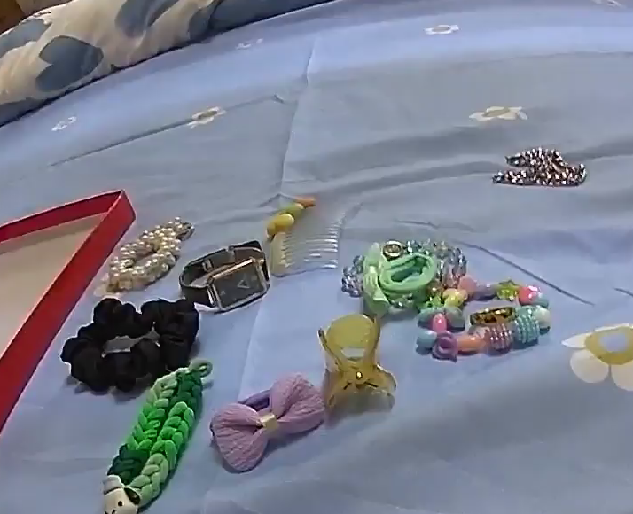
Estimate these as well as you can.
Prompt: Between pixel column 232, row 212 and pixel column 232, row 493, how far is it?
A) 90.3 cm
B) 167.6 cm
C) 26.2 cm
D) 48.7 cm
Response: C

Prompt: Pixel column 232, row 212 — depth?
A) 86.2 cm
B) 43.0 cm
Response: B

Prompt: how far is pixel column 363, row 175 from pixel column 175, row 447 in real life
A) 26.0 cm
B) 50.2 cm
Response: A

